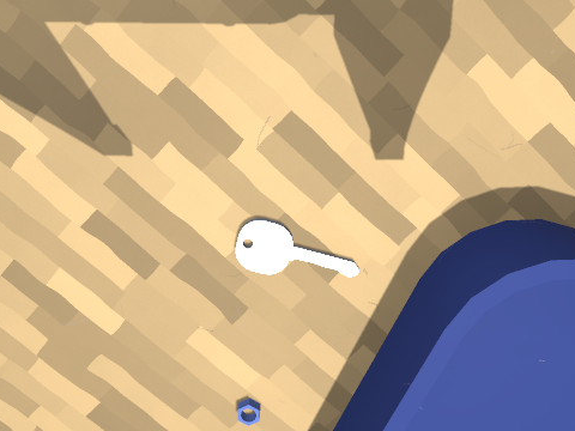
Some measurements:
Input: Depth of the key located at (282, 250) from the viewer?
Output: approx. 21.5 centimeters
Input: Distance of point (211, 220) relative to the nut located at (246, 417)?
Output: approx. 9.2 centimeters
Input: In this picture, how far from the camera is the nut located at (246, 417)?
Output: approx. 24.0 centimeters
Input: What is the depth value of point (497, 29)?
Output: approx. 19.1 centimeters
